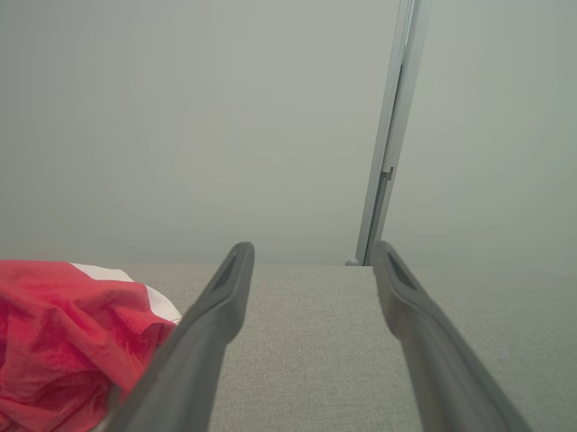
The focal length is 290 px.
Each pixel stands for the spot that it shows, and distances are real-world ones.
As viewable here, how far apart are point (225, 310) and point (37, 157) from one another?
2.410ft

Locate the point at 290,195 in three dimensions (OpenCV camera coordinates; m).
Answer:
(0.006, -0.049, 0.712)

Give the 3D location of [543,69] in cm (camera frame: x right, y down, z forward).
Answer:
(63.4, -36.9, 67.2)

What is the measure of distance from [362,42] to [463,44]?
0.245 meters

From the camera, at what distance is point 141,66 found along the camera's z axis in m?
0.591

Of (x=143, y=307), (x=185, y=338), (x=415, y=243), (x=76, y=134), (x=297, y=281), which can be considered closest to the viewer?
(x=185, y=338)

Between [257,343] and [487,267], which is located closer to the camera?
[257,343]

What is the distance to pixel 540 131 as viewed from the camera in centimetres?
72.2

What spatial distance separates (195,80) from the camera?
611 mm

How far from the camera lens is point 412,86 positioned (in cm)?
67.0

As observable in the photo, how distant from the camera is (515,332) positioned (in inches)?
12.80

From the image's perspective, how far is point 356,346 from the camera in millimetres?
293

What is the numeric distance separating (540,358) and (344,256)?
0.518 metres

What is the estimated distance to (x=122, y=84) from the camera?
23.51 inches

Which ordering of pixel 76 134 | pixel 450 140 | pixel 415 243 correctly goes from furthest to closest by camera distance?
1. pixel 415 243
2. pixel 450 140
3. pixel 76 134

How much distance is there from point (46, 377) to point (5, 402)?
0.088ft

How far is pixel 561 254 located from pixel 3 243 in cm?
151.6

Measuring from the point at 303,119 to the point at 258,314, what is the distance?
463 mm

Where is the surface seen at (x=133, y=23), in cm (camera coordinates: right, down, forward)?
(-28.2, -35.3, 56.7)

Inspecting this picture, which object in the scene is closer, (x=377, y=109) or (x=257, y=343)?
(x=257, y=343)

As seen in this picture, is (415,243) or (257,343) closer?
(257,343)

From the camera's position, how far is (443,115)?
69.6 cm

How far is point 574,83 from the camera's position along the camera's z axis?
68.6 cm
